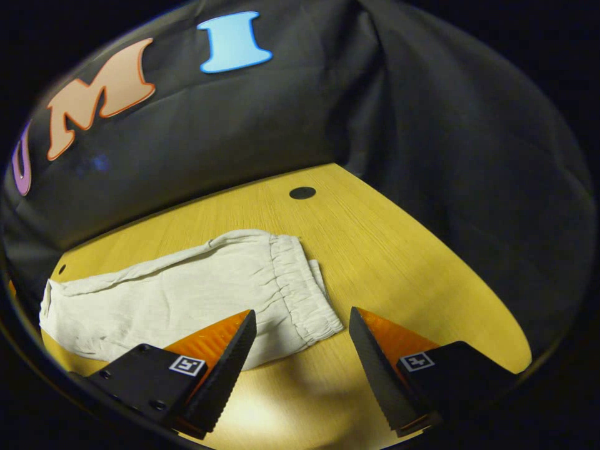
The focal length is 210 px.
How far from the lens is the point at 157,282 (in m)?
0.224

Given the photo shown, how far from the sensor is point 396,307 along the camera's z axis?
172 millimetres

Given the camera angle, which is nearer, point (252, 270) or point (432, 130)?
point (252, 270)

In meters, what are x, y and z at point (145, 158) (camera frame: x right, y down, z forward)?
(-0.338, -0.169, 0.316)

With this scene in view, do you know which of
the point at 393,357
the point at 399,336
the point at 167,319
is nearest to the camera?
the point at 393,357

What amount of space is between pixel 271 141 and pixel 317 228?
0.893 ft

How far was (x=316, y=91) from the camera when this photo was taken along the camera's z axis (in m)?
0.377

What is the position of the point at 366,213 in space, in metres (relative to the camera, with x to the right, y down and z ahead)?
(0.115, -0.023, 0.330)

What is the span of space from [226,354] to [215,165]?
435mm

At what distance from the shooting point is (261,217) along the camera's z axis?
0.353 meters

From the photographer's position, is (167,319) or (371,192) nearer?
(167,319)

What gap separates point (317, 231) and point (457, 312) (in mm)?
230

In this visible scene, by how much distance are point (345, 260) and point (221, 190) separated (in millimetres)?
385

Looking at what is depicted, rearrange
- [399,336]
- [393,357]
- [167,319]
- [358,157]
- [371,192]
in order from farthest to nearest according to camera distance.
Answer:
1. [358,157]
2. [371,192]
3. [167,319]
4. [399,336]
5. [393,357]

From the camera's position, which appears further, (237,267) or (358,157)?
(358,157)

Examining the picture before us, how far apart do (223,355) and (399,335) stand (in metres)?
0.099

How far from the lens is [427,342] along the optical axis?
0.076 metres

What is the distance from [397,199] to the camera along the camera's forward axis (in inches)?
24.31

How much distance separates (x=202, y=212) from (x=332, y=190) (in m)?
0.283

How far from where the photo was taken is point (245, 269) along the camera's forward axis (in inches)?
8.92

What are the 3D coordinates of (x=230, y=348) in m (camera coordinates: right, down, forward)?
(-0.037, 0.075, 0.083)

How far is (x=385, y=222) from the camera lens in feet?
0.993

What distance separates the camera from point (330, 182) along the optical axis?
45.5 cm
